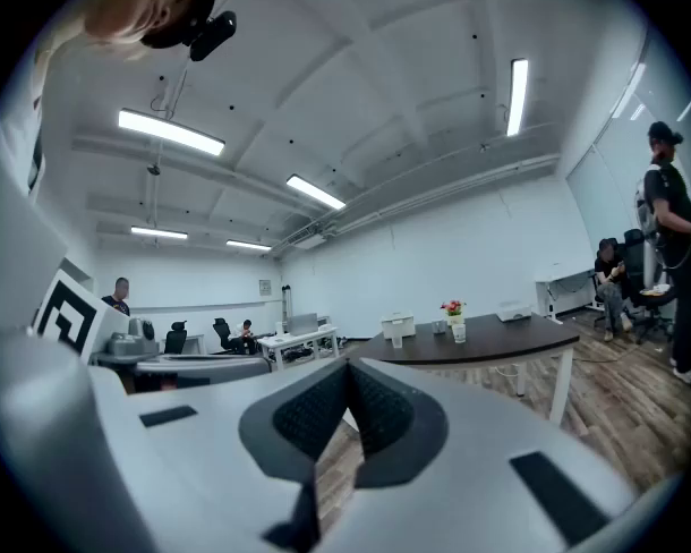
- How far away does the spot at pixel <265, 228> sit from the point where this was shot (centimetres)?
- 447 cm
- How far away does the spot at pixel <496, 239> sit from the point where this was shot (centimetres)?
- 246 cm
- How far away does the spot at pixel <369, 249> sit from the point where this was shot (centimetres)?
- 405 cm
- How far away does the spot at pixel <374, 260> sit from the point where this was shot (centimetres)?
- 397 cm
